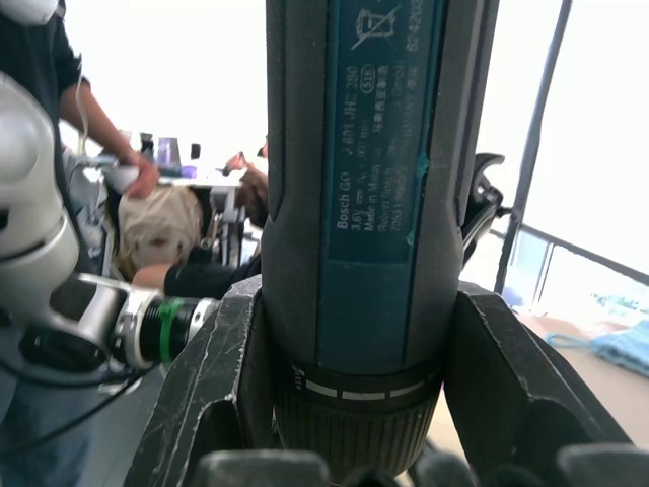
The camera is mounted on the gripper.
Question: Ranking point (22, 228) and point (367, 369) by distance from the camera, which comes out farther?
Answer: point (22, 228)

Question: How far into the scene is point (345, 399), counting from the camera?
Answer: 2.9 in

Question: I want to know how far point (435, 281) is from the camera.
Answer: 2.7 in

